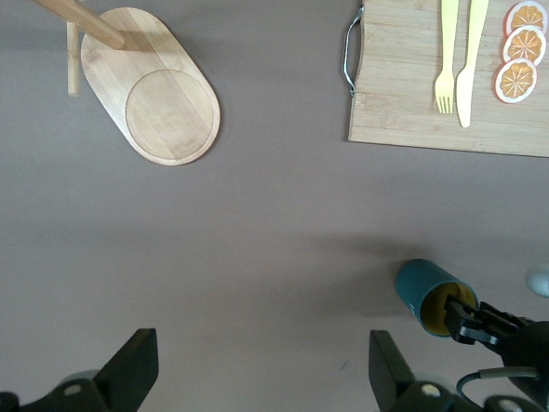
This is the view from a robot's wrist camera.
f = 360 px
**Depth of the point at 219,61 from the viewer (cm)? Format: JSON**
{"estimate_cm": 49.8}

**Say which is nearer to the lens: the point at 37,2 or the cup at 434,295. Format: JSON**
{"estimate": "point at 37,2"}

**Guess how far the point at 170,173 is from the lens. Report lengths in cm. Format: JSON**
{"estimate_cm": 52.3}

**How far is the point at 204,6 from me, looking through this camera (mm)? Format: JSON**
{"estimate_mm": 486}

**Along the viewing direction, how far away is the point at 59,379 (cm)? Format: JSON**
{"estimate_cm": 57.7}

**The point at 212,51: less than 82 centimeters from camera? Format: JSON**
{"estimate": true}

